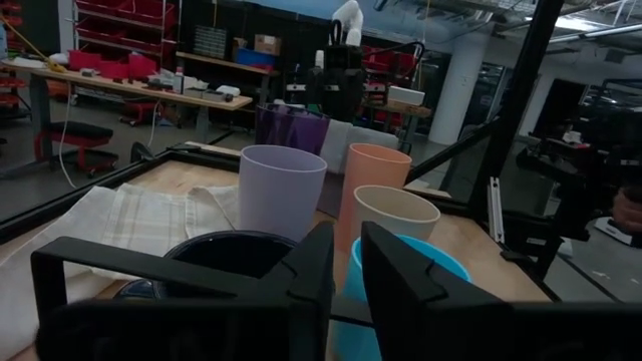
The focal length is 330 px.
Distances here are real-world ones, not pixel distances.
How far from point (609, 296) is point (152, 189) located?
304.4 centimetres

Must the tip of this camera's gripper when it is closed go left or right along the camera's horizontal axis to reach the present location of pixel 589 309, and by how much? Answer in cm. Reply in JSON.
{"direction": "right", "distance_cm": 1.9}

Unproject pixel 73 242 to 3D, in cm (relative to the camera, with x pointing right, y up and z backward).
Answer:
(-9.1, -2.1, -11.7)

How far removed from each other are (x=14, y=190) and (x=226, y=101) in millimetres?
1613

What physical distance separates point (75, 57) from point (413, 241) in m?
3.160

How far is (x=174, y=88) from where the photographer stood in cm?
247.8

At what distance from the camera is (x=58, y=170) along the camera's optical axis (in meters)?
2.696

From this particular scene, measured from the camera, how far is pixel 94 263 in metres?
0.112

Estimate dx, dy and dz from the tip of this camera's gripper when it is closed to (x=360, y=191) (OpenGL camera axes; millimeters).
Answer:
(27, 11, -218)

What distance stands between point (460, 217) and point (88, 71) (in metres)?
2.803

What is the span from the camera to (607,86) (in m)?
4.883

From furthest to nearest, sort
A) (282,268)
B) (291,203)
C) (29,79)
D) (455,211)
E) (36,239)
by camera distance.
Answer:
(29,79), (455,211), (36,239), (291,203), (282,268)

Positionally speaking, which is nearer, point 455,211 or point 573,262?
point 455,211

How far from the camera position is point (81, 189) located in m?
0.507

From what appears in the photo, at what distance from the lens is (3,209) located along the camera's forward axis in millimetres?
2032

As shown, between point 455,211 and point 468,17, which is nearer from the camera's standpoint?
point 455,211

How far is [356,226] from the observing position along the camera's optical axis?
0.305 m

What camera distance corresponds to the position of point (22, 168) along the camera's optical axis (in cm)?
253.3

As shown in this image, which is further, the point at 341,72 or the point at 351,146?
the point at 341,72

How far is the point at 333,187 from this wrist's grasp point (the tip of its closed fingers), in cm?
38.4

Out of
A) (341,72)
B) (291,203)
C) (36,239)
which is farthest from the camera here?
(341,72)

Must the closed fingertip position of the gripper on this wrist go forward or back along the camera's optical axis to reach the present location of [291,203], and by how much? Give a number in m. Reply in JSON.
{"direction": "forward", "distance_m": 0.159}

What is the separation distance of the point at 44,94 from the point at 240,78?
2857 mm

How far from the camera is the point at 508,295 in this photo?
48.3 cm

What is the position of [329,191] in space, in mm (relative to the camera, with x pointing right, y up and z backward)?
(9, -12, -499)

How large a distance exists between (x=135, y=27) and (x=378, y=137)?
5897 millimetres

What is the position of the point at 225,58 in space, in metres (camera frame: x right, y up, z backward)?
(-1.540, 1.959, -5.073)
